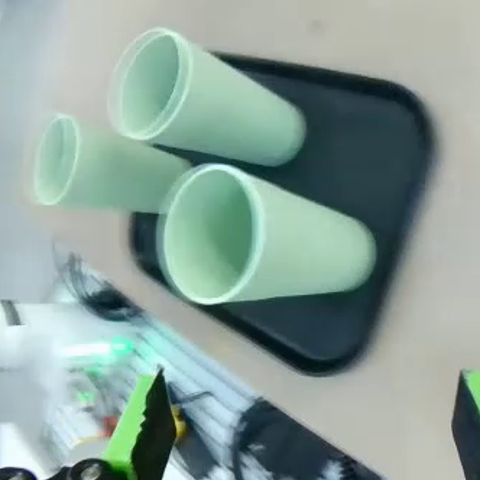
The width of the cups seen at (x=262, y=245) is 78 mm.
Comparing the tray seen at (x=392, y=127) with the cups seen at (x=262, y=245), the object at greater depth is the tray.
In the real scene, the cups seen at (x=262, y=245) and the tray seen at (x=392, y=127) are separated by 196 mm, point to point.
